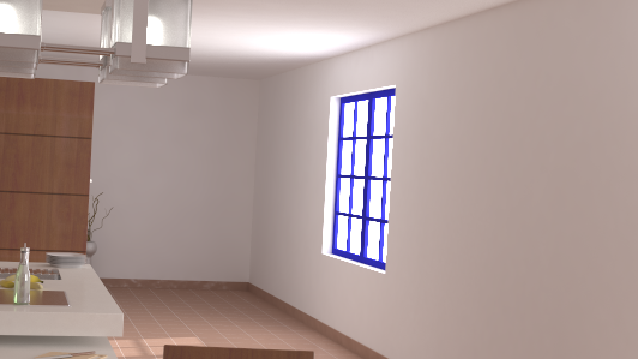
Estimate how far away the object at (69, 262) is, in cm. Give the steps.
Edge pixels: (48, 260), (86, 262)
Real size ≈ 23.0 cm
Apparent size = √((86 − 48)² + (262 − 260)²) = 38 px
Focal length ≈ 1060 px
Distance from the camera = focal length × real size ÷ apparent size = 1060 × 23.0 ÷ 38 = 641.6 cm
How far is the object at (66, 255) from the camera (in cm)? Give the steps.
Edge pixels: (46, 254), (85, 256)
Real size ≈ 23.6 cm
Apparent size = √((85 − 46)² + (256 − 254)²) = 39 px
Distance from the camera = focal length × real size ÷ apparent size = 1060 × 23.6 ÷ 39 = 641.4 cm
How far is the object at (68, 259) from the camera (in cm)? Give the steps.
Edge pixels: (46, 258), (85, 260)
Real size ≈ 23.8 cm
Apparent size = √((85 − 46)² + (260 − 258)²) = 39 px
Distance from the camera = focal length × real size ÷ apparent size = 1060 × 23.8 ÷ 39 = 646.9 cm
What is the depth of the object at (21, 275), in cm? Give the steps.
Edge pixels: (22, 247), (22, 304)
Real size ≈ 25.3 cm
Apparent size = 304 − 247 = 57 px
Distance from the camera = focal length × real size ÷ apparent size = 1060 × 25.3 ÷ 57 = 470.5 cm
